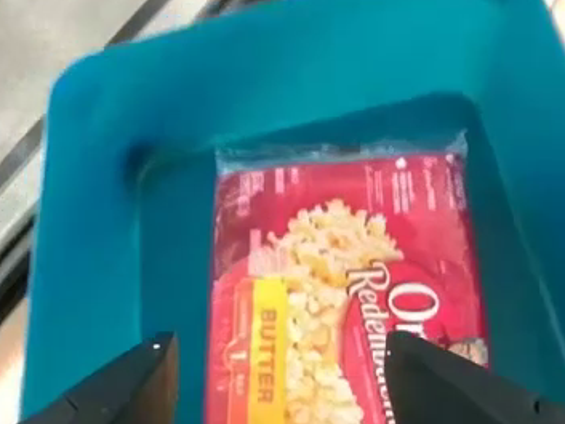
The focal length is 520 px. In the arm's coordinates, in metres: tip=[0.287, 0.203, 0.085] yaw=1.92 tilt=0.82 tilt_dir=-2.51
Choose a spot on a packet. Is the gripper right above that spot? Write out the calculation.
Packet: at (344, 261)
Going straight down, the gripper lands at: (334, 406)
Gap right in the picture ≈ 0.009 m
Gap up in the picture ≈ 0.053 m
Picture right, in the arm's axes = (cos(yaw), sin(yaw)) = (cos(1.92), sin(1.92)) = (-0.342, 0.940)
Picture up, in the arm's axes = (-sin(yaw), cos(yaw)) = (-0.940, -0.342)
Move = gap right * picture right + gap up * picture up = 0.009 * (-0.342, 0.940) + 0.053 * (-0.940, -0.342) = (-0.053, -0.010) m
Target = tip + move = (0.287, 0.203) + (-0.053, -0.010) = (0.234, 0.193) m
Distance to move = sqrt((-0.053)^2 + (-0.010)^2) = 0.054 m
Lined up (within 0.02 m)? 0.054 >= 0.02, so no
